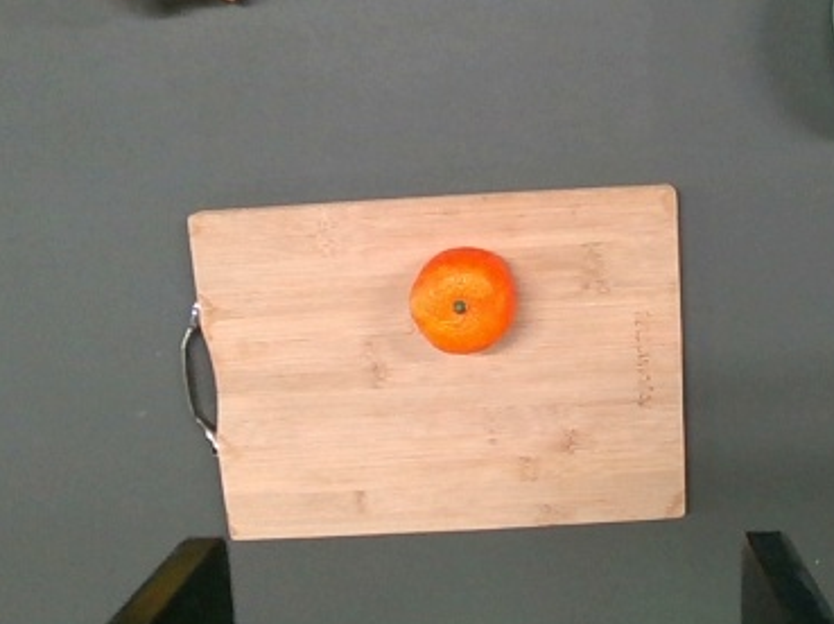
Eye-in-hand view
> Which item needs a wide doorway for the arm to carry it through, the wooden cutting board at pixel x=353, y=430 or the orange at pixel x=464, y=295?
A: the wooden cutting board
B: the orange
A
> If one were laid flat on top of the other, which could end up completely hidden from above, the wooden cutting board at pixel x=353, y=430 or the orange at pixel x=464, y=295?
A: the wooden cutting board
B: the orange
B
